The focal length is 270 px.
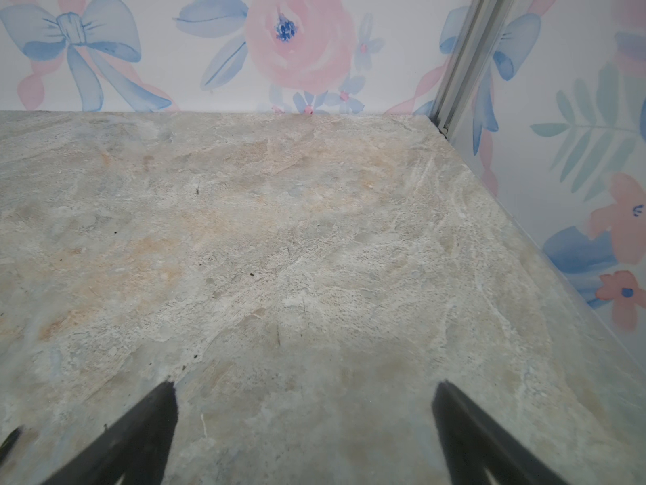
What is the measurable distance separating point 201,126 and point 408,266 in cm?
29.8

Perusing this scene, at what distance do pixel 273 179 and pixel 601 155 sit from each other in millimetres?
311

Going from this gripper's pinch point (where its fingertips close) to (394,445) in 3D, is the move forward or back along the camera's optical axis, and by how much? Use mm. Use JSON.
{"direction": "forward", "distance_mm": 56}

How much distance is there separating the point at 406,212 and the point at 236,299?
0.577ft

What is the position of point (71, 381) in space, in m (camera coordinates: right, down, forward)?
(-0.147, 0.076, 0.150)

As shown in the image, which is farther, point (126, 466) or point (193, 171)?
point (193, 171)

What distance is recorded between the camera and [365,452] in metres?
0.147

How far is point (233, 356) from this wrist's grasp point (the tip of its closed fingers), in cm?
9.2

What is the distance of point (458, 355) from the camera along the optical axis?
186mm

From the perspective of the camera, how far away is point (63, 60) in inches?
12.55

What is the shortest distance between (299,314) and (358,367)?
0.051 metres

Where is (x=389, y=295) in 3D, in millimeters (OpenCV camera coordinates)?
(49, 38, 209)

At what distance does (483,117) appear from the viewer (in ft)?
1.293

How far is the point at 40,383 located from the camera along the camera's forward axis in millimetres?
148

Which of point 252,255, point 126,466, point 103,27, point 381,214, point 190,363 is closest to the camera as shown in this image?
point 126,466

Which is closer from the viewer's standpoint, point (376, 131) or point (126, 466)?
point (126, 466)

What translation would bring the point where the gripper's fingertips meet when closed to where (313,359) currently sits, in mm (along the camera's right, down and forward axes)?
(0, 19, 80)

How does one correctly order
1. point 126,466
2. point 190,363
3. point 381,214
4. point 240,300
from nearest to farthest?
point 126,466, point 190,363, point 240,300, point 381,214

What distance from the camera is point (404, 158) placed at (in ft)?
1.102

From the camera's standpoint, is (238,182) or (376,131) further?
(376,131)

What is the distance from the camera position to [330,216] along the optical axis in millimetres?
258

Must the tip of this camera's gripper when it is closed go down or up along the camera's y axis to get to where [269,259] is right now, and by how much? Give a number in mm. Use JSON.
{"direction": "up", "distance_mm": 37}

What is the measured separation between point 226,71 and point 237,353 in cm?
34.9

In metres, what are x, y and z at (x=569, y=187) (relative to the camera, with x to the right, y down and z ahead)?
(0.252, -0.053, 0.295)

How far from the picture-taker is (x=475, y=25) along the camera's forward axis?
1.181 ft

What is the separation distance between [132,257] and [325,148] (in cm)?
23.1

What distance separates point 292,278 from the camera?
210 mm
